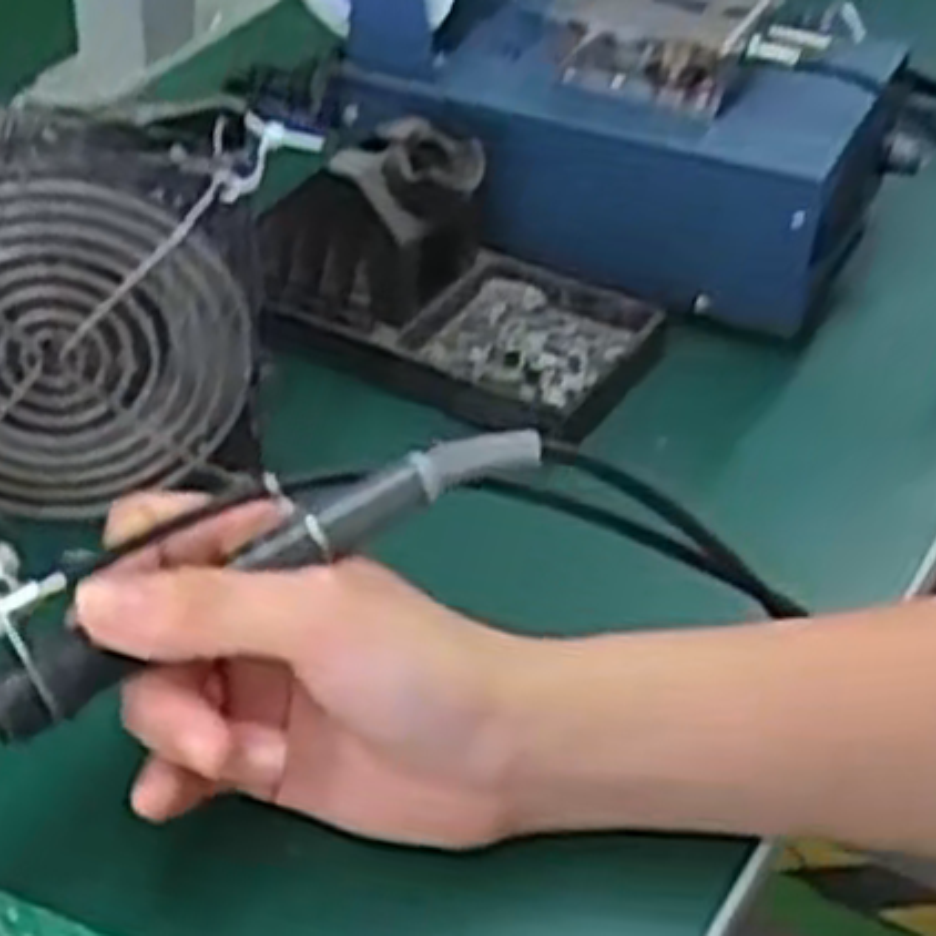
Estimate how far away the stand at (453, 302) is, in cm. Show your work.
Edges: (310, 174), (591, 432)
Actual size ≈ 12.8 cm
Size in the image = √((591 − 310)² + (432 − 174)²) = 381 px
Focal length ≈ 1760 px
Distance from the camera = focal length × actual size / size in the image = 1760 × 12.8 / 381 = 59.1 cm
